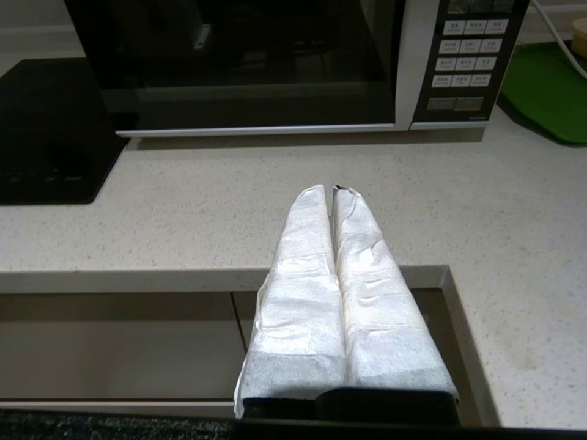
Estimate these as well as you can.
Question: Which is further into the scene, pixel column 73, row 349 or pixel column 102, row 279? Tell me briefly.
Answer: Pixel column 73, row 349 is the farther one.

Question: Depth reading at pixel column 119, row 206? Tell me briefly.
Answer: 46.1 centimeters.

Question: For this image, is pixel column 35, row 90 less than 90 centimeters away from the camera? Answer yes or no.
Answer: Yes.

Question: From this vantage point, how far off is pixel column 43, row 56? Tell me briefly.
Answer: Roughly 83.3 centimeters.

